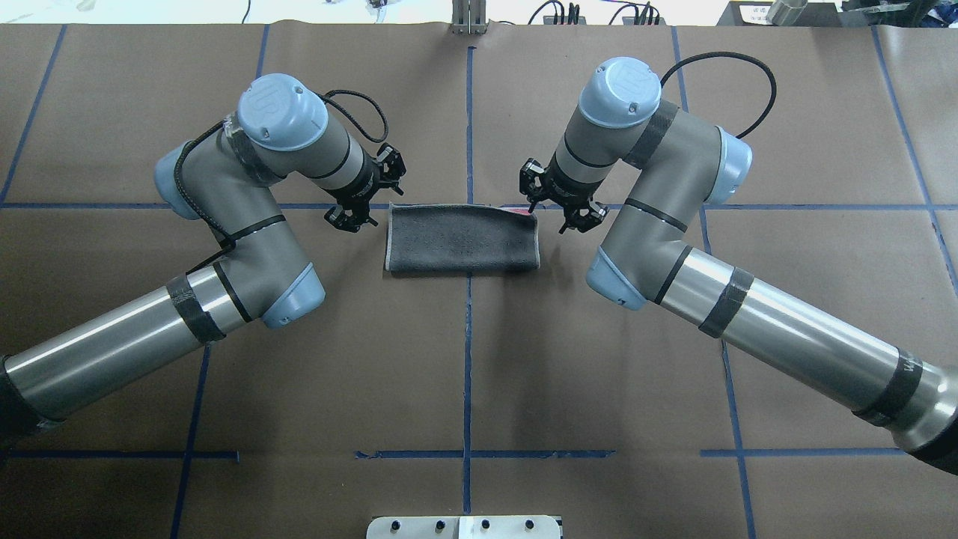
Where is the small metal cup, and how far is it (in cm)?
(781, 13), 108.1 cm
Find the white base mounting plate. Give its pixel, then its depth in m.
(420, 526), 0.706 m
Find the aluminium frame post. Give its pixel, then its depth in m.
(468, 16), 0.989 m
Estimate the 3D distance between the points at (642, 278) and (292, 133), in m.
0.40
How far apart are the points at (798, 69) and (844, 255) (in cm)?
38.9
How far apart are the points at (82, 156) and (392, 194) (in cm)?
56.1
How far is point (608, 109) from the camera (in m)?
0.54
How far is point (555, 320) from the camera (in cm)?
82.7
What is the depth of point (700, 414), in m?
0.78
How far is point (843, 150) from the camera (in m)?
0.94
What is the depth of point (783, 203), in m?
0.90
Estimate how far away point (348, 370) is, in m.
0.80
